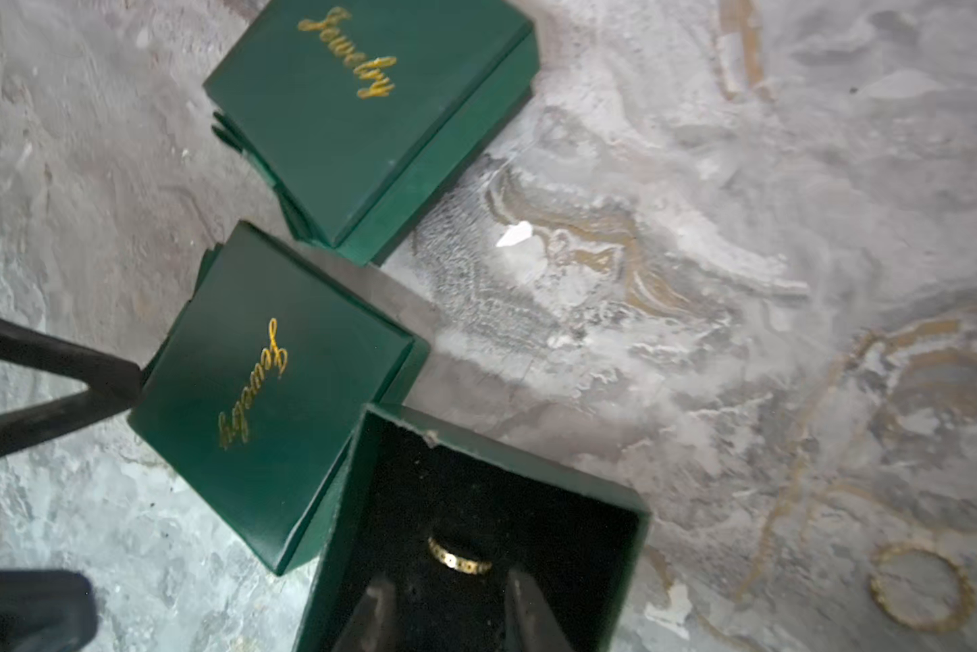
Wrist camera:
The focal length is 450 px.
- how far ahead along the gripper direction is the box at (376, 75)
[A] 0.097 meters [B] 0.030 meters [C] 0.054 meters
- [A] 0.097 meters
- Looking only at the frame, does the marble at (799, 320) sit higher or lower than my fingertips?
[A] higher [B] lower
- [A] higher
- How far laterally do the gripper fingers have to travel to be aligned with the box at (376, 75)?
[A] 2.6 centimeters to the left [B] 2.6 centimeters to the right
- [A] 2.6 centimeters to the left
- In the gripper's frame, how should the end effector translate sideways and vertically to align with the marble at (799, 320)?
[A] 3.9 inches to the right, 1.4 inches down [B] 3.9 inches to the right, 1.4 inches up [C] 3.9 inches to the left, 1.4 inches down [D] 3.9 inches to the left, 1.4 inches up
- [B] 3.9 inches to the right, 1.4 inches up
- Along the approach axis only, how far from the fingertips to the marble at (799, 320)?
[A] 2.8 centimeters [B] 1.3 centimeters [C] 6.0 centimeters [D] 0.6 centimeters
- [C] 6.0 centimeters
